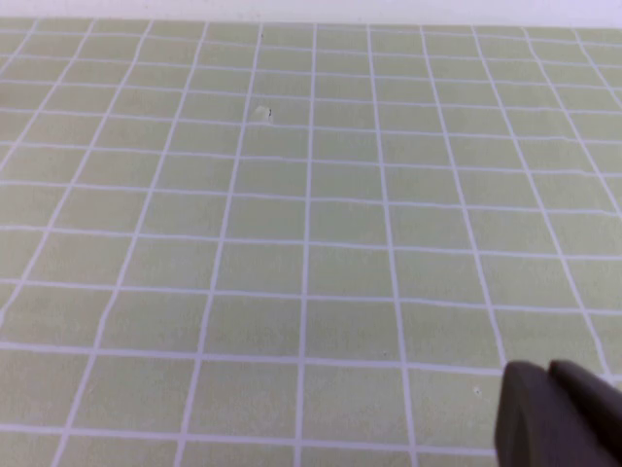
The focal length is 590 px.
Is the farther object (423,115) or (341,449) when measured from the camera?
(423,115)

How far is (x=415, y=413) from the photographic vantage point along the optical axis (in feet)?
0.90

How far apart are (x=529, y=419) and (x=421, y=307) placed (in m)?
0.23

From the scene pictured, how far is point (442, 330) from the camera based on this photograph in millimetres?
308

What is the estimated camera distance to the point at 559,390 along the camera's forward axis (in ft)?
0.33

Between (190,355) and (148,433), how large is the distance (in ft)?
0.14

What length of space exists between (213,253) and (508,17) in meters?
0.40

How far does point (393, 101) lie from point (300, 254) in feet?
0.61

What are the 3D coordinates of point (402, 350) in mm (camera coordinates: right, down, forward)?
(47, 53, 298)

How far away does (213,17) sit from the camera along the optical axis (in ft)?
1.81

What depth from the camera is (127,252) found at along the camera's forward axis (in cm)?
33.7

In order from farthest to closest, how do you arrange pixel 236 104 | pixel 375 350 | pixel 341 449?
pixel 236 104 > pixel 375 350 > pixel 341 449

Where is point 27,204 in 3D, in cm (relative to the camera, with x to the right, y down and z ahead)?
(-17.1, -2.5, 36.1)

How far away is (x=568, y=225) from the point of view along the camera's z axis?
1.219 ft

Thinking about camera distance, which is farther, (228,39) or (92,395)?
(228,39)

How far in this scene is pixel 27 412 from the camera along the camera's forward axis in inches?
10.42

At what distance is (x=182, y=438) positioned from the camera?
259mm

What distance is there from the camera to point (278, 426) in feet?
0.87

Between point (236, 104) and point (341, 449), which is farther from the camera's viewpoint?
point (236, 104)

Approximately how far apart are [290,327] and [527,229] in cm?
16.7

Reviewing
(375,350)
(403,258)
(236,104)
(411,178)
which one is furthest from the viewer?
(236,104)

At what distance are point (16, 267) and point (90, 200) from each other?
0.06m

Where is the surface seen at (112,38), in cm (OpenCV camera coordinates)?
(-17.1, -18.0, 51.6)
